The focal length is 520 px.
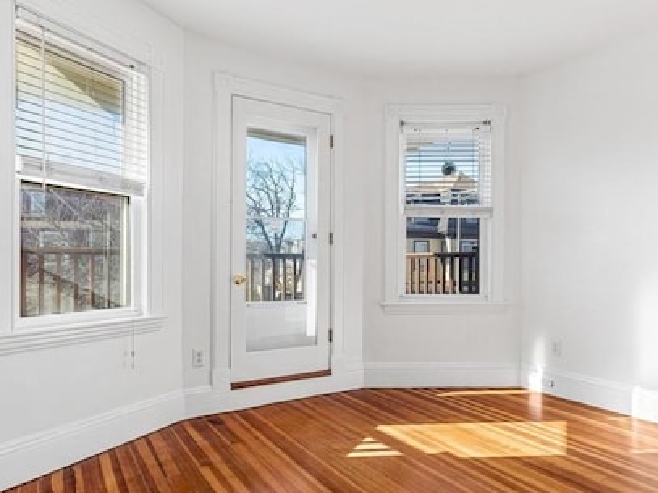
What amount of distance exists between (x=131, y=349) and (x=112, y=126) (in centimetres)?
125

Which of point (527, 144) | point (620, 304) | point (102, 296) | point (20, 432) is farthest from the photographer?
point (527, 144)

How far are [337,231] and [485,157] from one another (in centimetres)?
139

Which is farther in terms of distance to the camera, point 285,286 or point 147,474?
point 285,286

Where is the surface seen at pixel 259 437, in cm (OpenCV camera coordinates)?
(-40, 111, 297)

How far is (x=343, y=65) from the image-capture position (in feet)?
13.0

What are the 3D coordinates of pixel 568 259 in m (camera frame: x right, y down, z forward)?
(1.80, 0.10, 3.79)

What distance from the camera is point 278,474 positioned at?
2441 millimetres

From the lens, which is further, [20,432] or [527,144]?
[527,144]

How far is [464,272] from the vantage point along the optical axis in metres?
4.26

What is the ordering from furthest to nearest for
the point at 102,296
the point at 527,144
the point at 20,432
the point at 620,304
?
the point at 527,144, the point at 620,304, the point at 102,296, the point at 20,432

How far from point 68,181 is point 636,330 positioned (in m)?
3.50

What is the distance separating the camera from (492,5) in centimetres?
302

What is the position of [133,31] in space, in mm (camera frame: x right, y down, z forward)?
(-1095, -1205, 3002)

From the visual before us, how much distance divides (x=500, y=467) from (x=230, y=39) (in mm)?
3077

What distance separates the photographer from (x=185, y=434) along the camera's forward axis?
3.03 metres

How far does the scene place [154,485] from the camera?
7.63 feet

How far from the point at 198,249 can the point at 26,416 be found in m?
1.39

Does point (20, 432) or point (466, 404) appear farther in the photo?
point (466, 404)

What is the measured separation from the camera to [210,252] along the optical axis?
3.51 metres

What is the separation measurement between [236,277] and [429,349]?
1689 millimetres

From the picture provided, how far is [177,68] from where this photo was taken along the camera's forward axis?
3.31m

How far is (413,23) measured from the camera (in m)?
3.25
